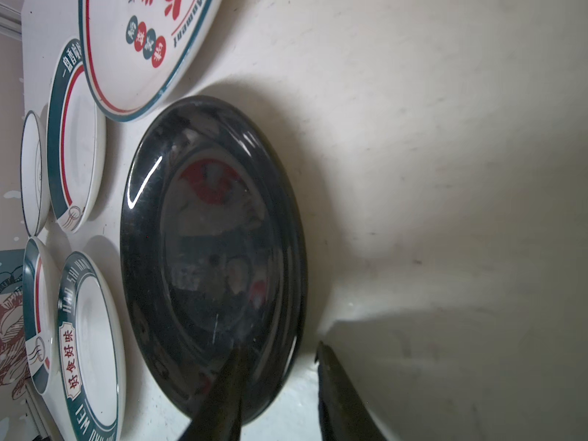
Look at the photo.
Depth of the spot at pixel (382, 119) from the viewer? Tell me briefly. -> Roughly 8.2 cm from the viewpoint.
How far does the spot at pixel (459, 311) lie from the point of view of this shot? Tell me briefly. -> Approximately 7.5 cm.
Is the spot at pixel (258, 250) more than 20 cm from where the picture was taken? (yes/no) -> No
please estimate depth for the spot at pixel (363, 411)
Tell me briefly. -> 6.6 cm, roughly.
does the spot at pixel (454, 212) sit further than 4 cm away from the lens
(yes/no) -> Yes
